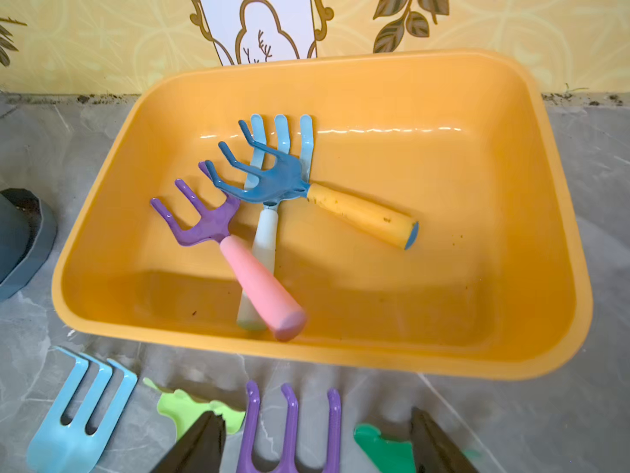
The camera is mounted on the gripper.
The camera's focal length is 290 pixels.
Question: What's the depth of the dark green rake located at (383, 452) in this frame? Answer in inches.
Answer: 7.9 inches.

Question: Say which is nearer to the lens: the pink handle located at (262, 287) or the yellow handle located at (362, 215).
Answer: The pink handle.

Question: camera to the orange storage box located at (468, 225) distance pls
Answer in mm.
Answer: 257 millimetres.

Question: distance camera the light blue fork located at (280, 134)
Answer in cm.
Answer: 31.0 centimetres.

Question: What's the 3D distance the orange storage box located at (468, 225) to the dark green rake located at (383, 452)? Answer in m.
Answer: 0.186 metres.

